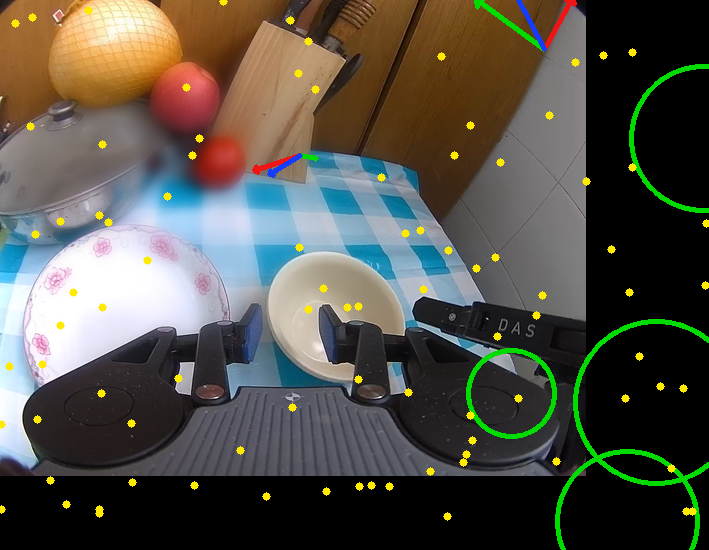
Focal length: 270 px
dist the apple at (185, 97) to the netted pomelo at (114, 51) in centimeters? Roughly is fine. 10 centimeters
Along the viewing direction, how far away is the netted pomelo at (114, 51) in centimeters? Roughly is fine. 17 centimeters
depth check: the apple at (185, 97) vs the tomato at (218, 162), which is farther The tomato
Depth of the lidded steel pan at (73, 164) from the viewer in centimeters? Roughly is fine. 28 centimeters
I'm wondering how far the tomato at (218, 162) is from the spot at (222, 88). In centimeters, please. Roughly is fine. 14 centimeters
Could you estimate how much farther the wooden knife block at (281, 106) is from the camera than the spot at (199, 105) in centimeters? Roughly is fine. 6 centimeters
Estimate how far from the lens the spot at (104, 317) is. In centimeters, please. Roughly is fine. 20 centimeters
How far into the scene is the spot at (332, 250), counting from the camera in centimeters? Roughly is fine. 32 centimeters
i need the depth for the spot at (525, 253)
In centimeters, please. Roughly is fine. 46 centimeters
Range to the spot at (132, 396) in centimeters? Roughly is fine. 5 centimeters
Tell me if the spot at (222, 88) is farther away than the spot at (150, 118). Yes
